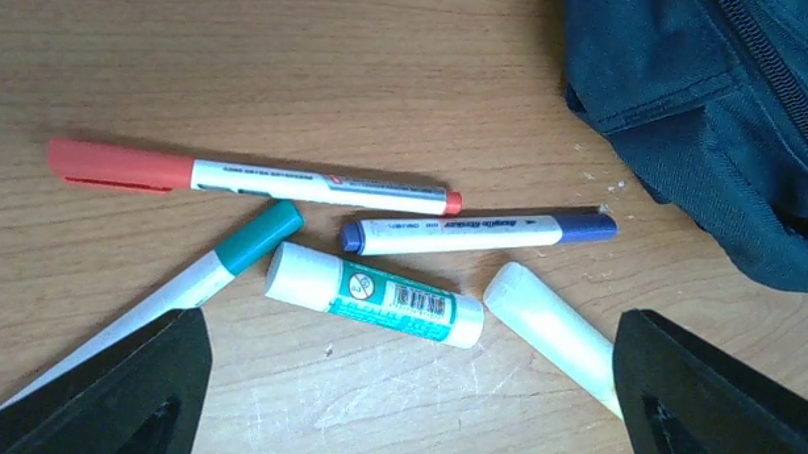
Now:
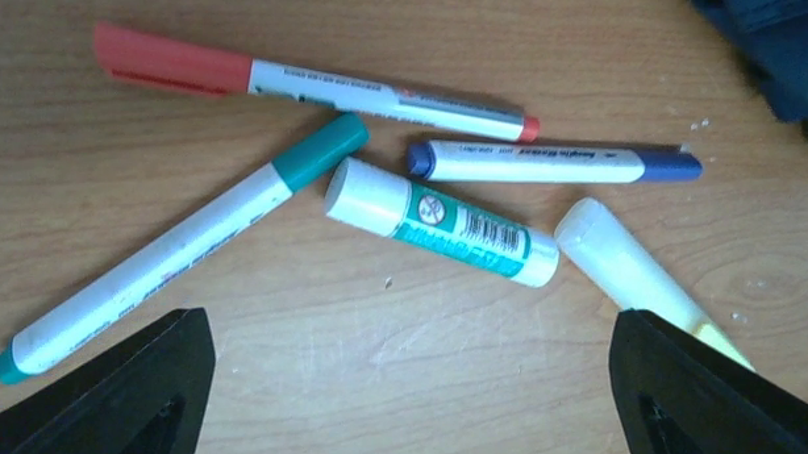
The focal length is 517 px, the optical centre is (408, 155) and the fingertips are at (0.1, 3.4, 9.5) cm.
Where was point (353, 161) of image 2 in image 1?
[288, 245]
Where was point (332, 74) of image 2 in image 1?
[267, 167]
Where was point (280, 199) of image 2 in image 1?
[222, 283]
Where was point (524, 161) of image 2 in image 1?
[449, 233]
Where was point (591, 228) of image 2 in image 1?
[515, 290]
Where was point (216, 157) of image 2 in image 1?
[163, 246]
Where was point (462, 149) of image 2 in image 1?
[391, 226]
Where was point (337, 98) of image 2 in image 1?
[272, 188]
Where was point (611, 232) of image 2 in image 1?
[535, 292]
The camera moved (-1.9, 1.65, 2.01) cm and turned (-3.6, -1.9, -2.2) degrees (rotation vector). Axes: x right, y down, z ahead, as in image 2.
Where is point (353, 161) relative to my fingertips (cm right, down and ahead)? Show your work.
In image 1: (288, 245)
Lens distortion: small
Without the rotation = (288, 245) rotated by (3.6, 1.9, 2.2) degrees = (304, 207)
Shift in x = 304 - 353 = -49 px
Pixels from centre = 304 - 408 = -104 px
Depth = (focal length · move right - pixels from centre · move ahead) / shift = (517 · (-1.9) - (-104) · 2.01) / (-49) = (-982.3 - (-209.04)) / (-49) = -773.26 / (-49) = 15.8 cm
Right of the camera = (x - centre x) · depth / focal length = (353 - 408) · 15.8 / 517 = -1.7 cm
Down from the camera = (y - centre y) · depth / focal length = (161 - 155) · 15.8 / 517 = 0.2 cm
Offset = (right, down, depth) - fingertips = (-1.7, 0.2, 15.8) - (0.1, 3.4, 9.5) = (-1.8, -3.2, 6.3) cm
Between the fingers? no
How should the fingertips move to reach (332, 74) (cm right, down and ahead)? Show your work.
In image 1: (267, 167)
Lens distortion: small
Without the rotation = (267, 167) rotated by (3.6, 1.9, 2.2) degrees = (285, 129)
Shift in y = 129 - 74 = 55 px
Pixels from centre = 129 - 155 = -26 px
Depth = (focal length · move down - pixels from centre · move ahead) / shift = (517 · 1.65 - (-26) · 2.01) / 55 = (853.05 - (-52.26)) / 55 = 905.31 / 55 = 16.5 cm
Right of the camera = (x - centre x) · depth / focal length = (332 - 408) · 16.5 / 517 = -2.4 cm
Down from the camera = (y - centre y) · depth / focal length = (74 - 155) · 16.5 / 517 = -2.6 cm
Offset = (right, down, depth) - fingertips = (-2.4, -2.6, 16.5) - (0.1, 3.4, 9.5) = (-2.5, -6.0, 7.0) cm
Between the fingers? no
